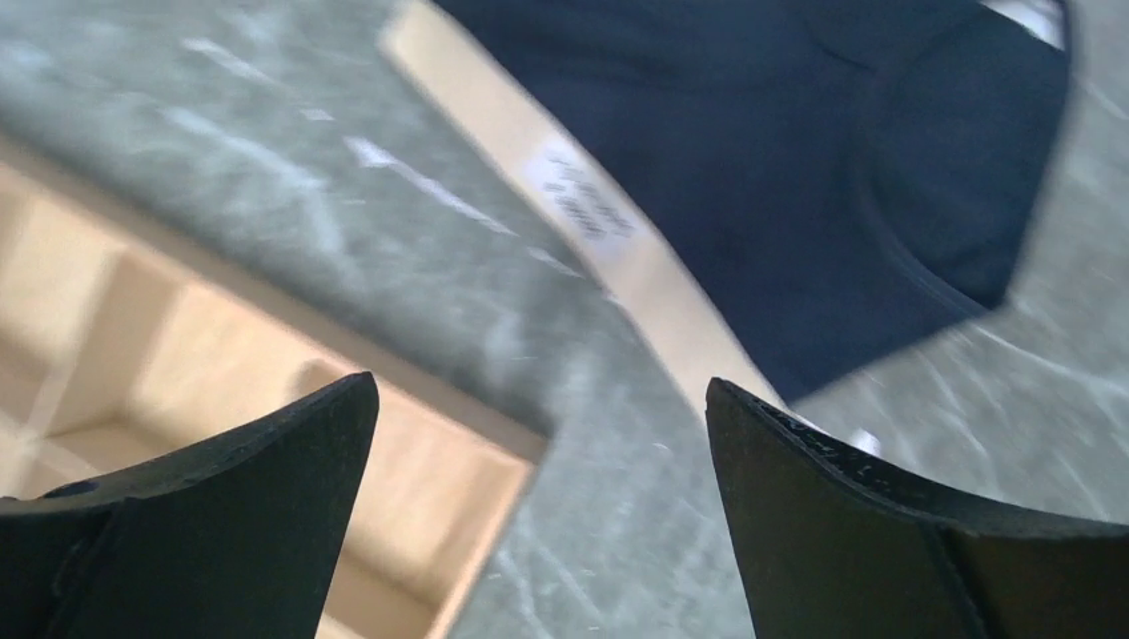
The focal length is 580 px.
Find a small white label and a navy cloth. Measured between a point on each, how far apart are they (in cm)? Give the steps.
Small white label: pixel (586, 203), depth ~ 28.8 cm
Navy cloth: pixel (820, 133), depth ~ 26.7 cm
Offset across the image ~ 11.2 cm
Depth offset = 28.8 - 26.7 = 2.1 cm
Straight-line distance = sqrt(offset across the image**2 + depth offset**2) = sqrt(11.2**2 + 2.1**2) = 11.4 cm
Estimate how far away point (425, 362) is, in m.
0.302
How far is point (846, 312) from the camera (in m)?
0.265
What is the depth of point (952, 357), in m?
0.267
